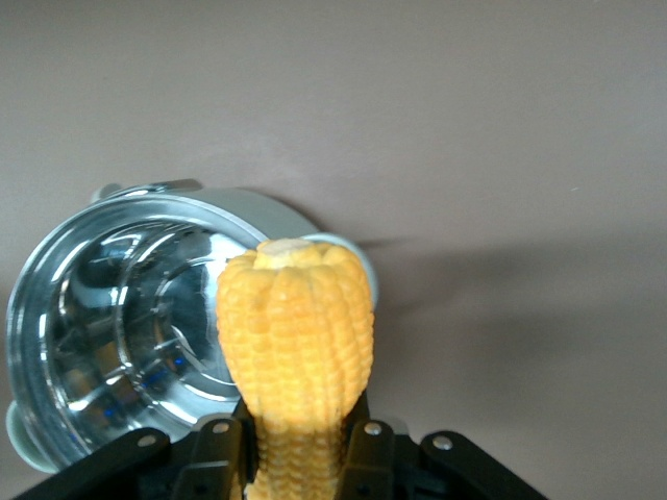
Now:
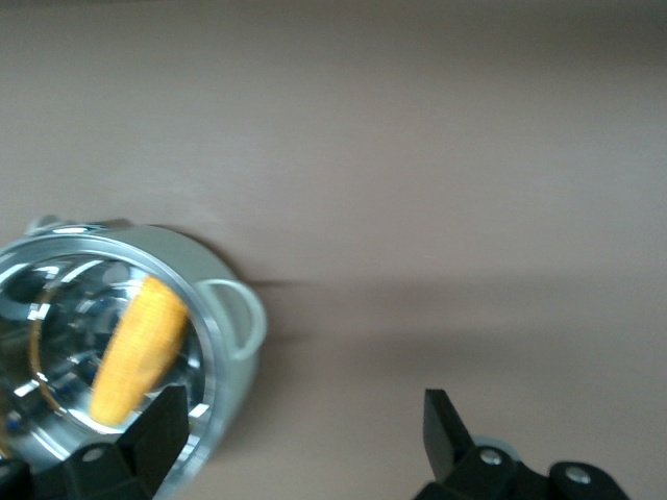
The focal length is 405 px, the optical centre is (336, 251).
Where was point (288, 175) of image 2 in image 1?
[379, 106]
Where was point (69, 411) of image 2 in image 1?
[160, 404]
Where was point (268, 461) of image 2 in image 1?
hidden
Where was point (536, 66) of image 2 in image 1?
out of view
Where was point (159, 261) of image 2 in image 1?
[238, 218]
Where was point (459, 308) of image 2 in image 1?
[626, 253]
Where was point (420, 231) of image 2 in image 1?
[563, 155]
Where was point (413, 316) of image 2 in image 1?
[560, 268]
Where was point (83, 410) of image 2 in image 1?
[175, 402]
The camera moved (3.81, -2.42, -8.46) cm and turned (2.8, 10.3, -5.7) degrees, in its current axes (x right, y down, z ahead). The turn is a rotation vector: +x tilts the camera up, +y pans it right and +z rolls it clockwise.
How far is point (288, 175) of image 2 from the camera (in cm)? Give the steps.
In image 1: (379, 106)
Lens distortion: small
With the camera's turn undone = (379, 106) rotated by (-2.8, -10.3, 5.7) degrees = (319, 130)
Parallax in y = 130 − 175 = -45 px
Pixels from centre = 130 − 251 = -121 px
Depth = (focal length × move down − pixels from centre × move ahead) / parallax = (405 × (-2.42) − (-121) × (-8.46)) / (-45) = (-980.1 − 1023.66) / (-45) = -2003.76 / (-45) = 44.5 cm
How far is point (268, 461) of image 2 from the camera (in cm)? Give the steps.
In image 1: hidden, so can't triangulate
Depth by eye ≈ 46.3 cm
